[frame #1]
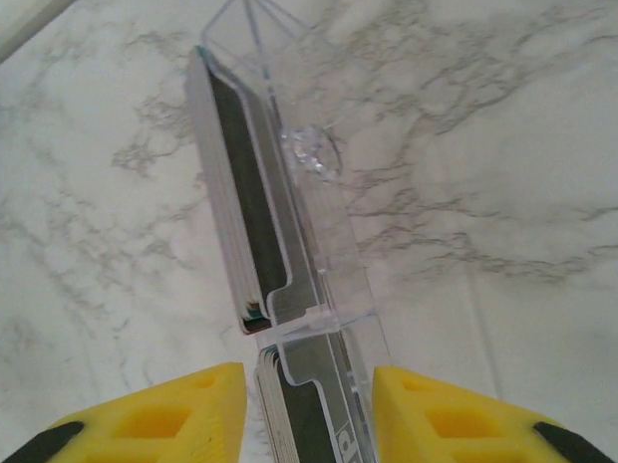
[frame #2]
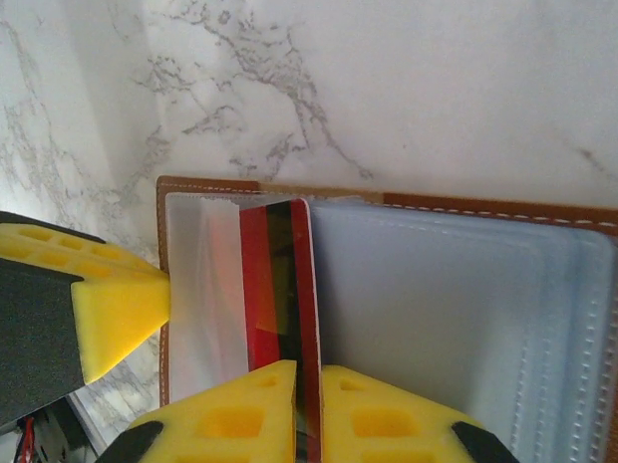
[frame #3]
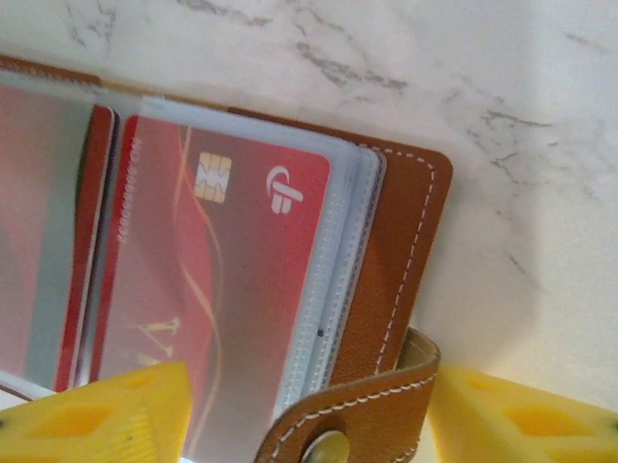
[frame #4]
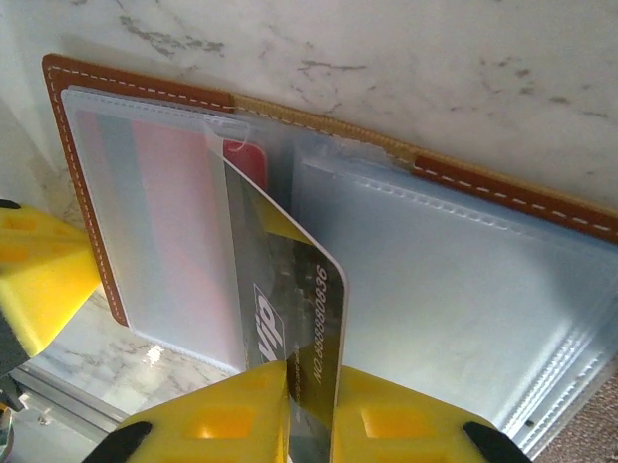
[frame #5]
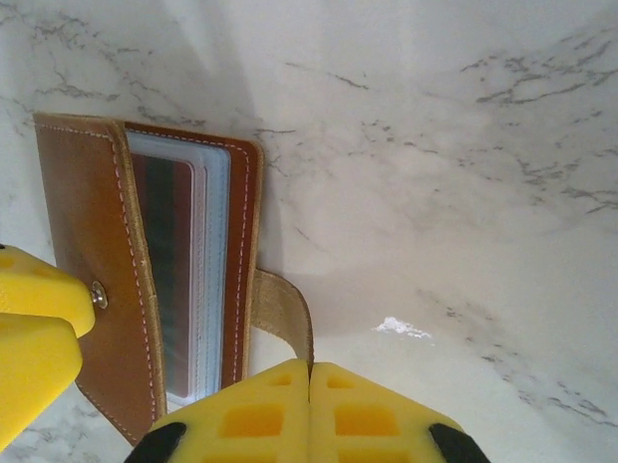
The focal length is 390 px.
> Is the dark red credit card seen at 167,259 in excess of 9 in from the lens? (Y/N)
N
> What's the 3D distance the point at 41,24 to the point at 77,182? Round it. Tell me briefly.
Best guess: 3 in.
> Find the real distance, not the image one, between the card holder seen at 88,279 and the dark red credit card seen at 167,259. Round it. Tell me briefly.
Somewhere around 1 in.
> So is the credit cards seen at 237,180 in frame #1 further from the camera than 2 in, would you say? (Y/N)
Y
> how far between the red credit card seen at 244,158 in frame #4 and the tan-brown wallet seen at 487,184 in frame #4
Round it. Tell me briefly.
Looks like 2 in.
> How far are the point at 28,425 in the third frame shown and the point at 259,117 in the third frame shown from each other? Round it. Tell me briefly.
It's about 3 in.
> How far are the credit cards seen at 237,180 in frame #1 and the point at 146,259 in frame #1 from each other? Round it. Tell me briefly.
About 9 in.
